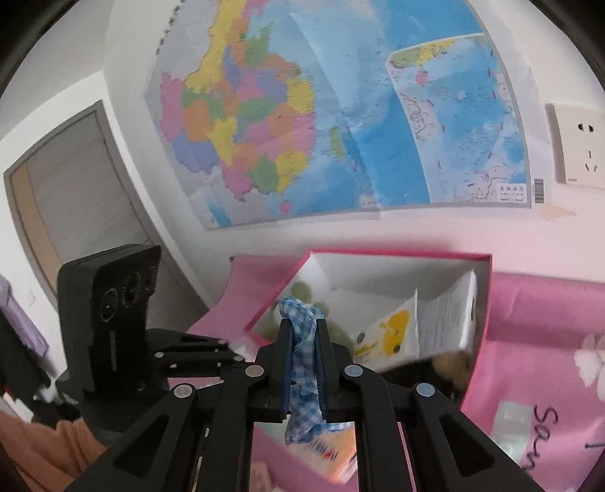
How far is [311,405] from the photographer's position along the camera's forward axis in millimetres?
104

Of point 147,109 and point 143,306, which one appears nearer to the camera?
point 143,306

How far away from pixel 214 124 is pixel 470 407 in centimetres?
63.6

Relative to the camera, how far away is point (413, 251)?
0.264 meters

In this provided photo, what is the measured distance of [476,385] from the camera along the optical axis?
0.180 m

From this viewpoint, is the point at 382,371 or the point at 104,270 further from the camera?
the point at 382,371

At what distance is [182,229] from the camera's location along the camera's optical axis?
102.6cm

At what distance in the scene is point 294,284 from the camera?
0.298 m

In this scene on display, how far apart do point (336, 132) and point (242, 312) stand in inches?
16.79

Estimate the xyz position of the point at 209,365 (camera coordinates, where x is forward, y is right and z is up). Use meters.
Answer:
(0.139, -0.064, -0.067)

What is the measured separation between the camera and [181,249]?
51.68 inches

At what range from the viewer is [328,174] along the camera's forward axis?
0.326 metres

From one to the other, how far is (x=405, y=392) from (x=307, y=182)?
0.348 m

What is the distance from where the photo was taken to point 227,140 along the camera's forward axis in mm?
418

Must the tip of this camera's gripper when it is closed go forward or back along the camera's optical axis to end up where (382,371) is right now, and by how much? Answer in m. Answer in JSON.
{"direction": "forward", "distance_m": 0.093}

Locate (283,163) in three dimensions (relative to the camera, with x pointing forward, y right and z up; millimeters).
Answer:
(369, -36, 176)

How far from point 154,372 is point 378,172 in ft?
1.020

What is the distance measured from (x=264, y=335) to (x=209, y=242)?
672 millimetres

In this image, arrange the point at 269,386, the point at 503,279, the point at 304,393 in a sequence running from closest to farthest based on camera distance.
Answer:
the point at 269,386
the point at 304,393
the point at 503,279

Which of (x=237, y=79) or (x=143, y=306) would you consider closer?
(x=143, y=306)

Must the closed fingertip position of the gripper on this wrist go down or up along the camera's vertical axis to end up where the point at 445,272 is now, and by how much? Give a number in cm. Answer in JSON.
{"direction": "up", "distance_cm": 2.9}

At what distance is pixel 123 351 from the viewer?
0.101 m

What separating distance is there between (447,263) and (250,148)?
380 mm

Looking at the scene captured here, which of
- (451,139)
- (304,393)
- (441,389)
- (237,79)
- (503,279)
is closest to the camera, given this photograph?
(304,393)

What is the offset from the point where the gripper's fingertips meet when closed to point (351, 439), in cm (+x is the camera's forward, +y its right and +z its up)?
(3.1, 4.1, -11.6)

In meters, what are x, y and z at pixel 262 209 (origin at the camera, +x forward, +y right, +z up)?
(0.490, -0.089, 0.123)

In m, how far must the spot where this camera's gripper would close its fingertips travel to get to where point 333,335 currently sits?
0.164
